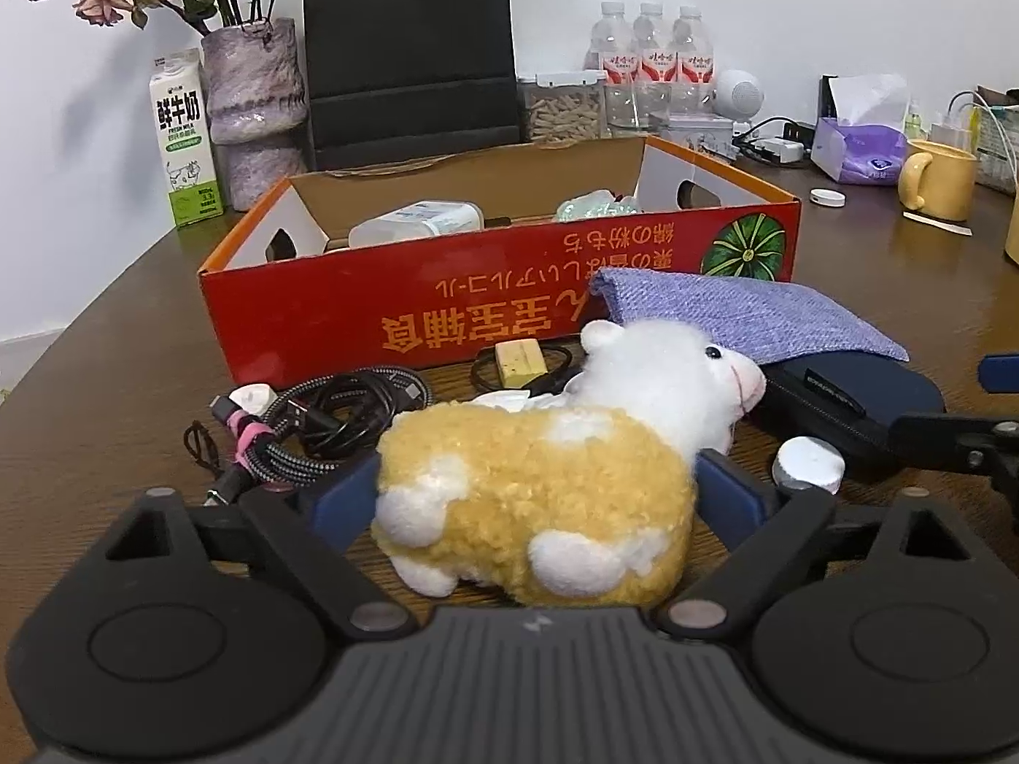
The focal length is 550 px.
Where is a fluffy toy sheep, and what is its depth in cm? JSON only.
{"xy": [570, 504], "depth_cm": 12.2}
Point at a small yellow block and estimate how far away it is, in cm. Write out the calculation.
Position in the image: (517, 359)
Edge pixels: (497, 368), (543, 358)
Apparent span = √((543 - 497)² + (368 - 358)²) = 47 px
Real span ≈ 2.3 cm
Depth = focal length · real span / apparent span = 550 · 2.3 / 47 = 26.9 cm
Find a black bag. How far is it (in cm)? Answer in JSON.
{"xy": [408, 20], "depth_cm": 56.3}
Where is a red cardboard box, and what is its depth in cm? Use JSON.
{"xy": [298, 306], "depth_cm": 24.1}
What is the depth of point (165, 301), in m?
0.390
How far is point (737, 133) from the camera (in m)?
0.765
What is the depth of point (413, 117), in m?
0.613
